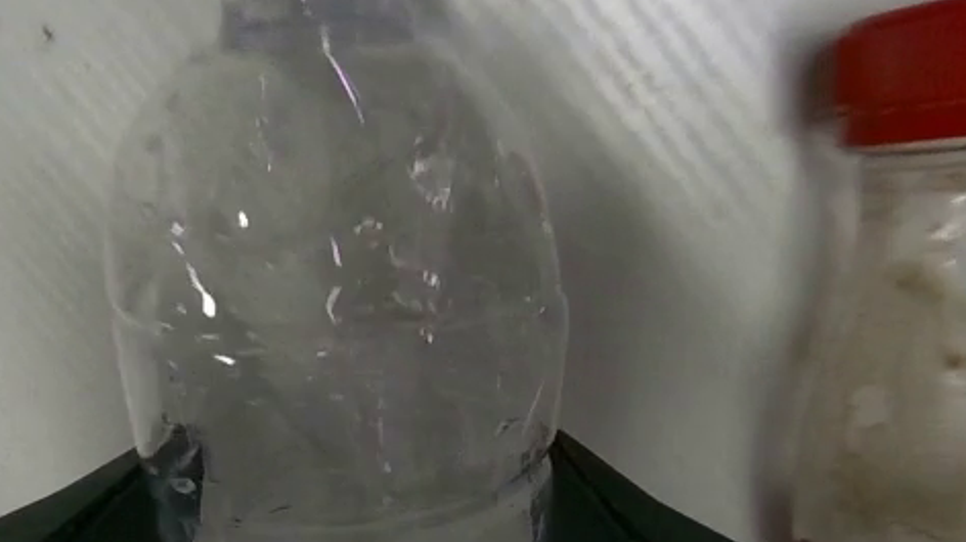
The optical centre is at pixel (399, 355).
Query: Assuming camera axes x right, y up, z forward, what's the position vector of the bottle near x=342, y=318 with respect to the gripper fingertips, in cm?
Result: (-0.2, 2.2, -2.5)
